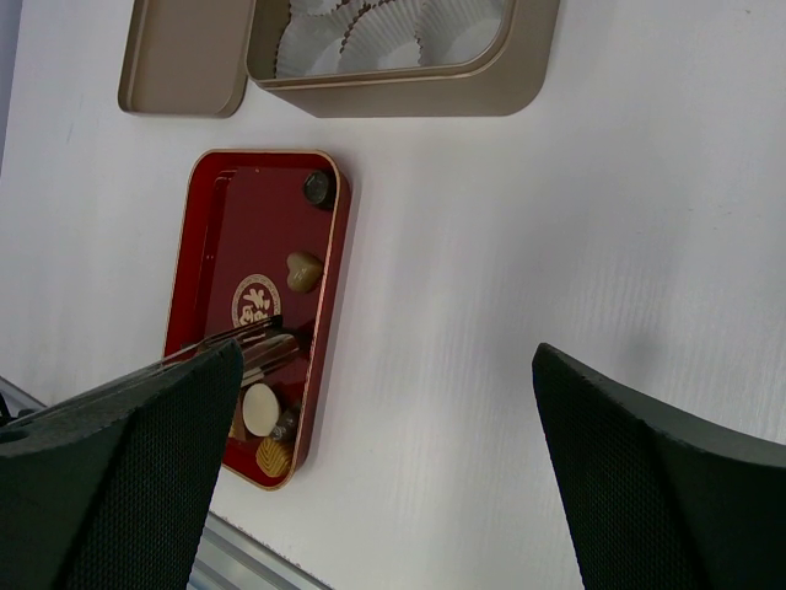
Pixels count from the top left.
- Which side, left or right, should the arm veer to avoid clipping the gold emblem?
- Right.
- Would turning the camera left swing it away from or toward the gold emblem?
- Toward.
